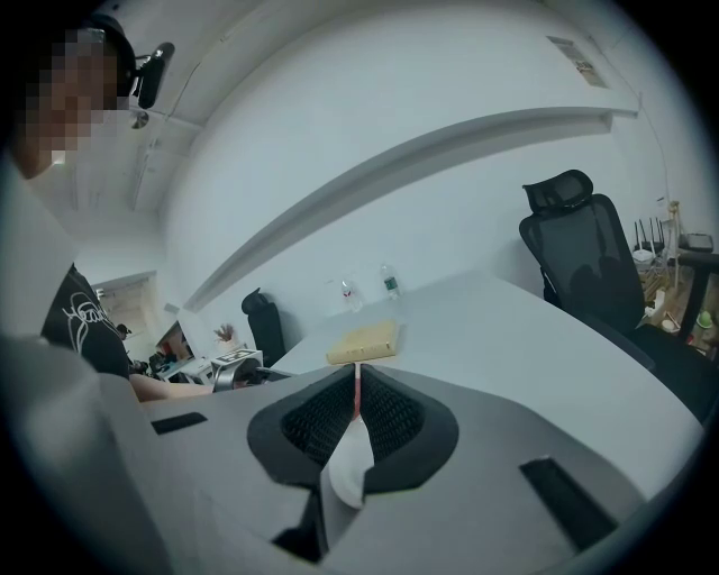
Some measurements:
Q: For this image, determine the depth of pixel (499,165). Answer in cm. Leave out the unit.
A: 65.6
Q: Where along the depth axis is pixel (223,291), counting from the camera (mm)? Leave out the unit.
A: 1452
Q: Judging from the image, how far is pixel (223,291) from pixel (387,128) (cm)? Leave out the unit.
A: 190.9
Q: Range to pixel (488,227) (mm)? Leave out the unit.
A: 761
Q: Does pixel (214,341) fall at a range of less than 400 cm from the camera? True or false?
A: True
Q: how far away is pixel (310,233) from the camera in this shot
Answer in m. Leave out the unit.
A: 1.046
